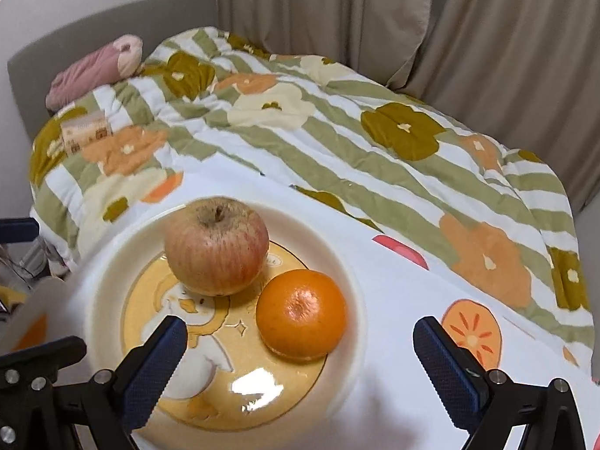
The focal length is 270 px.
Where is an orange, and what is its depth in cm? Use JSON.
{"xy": [301, 307], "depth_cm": 15.3}
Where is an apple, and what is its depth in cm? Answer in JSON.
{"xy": [216, 240], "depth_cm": 15.4}
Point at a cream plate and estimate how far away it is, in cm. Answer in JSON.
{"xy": [231, 399], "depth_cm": 15.3}
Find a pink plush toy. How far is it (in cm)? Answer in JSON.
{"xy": [114, 63], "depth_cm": 57.1}
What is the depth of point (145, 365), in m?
0.071
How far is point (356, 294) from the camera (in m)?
0.179
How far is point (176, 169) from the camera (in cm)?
57.1
